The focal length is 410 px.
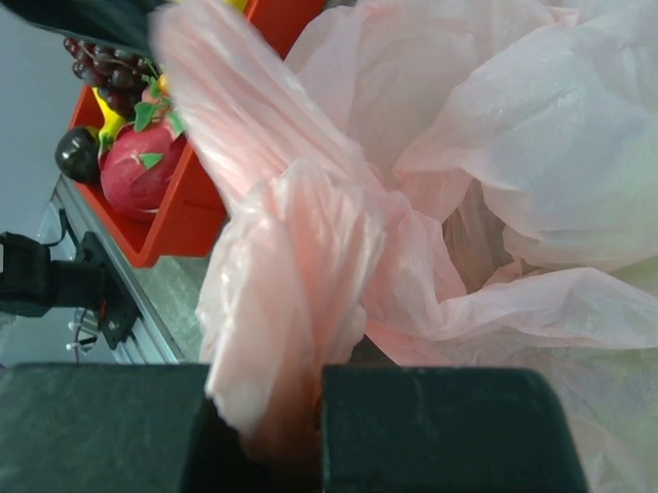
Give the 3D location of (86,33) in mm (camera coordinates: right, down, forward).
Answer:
(-92, -77, 146)

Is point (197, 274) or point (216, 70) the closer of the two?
point (216, 70)

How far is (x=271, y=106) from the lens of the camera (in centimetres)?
9.9

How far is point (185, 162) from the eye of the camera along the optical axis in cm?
34.5

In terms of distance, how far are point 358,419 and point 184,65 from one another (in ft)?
0.340

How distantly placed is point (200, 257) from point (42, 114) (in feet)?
1.526

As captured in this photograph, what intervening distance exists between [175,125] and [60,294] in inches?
11.30

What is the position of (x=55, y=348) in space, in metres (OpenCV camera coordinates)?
(-0.449, 0.166, 0.636)

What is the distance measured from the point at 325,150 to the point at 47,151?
784 millimetres

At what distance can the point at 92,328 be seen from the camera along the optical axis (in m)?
0.566

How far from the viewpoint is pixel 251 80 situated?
0.100m

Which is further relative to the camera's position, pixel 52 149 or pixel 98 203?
pixel 52 149

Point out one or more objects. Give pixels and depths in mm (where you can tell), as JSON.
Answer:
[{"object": "film", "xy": [288, 308]}, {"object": "dragon fruit", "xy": [139, 169], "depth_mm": 374}]

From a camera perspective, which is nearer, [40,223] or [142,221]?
[142,221]

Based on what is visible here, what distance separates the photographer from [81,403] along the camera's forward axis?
0.032 meters

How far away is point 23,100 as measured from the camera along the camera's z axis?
0.630 metres

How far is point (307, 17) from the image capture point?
373 millimetres

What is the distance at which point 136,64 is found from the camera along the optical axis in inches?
16.23
